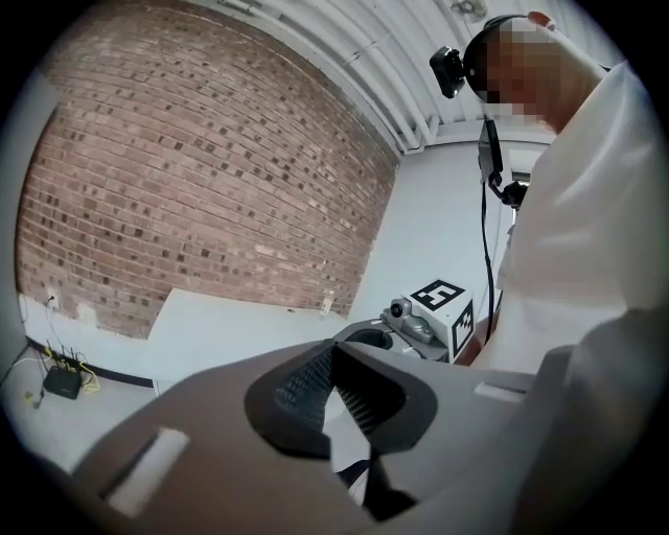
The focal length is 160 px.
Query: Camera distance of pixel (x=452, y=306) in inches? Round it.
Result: 6
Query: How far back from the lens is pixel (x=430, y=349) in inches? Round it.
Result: 5
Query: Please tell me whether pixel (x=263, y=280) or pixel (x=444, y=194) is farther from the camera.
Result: pixel (x=444, y=194)
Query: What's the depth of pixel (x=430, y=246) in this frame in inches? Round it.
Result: 48
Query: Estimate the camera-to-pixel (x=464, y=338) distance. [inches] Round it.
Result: 6
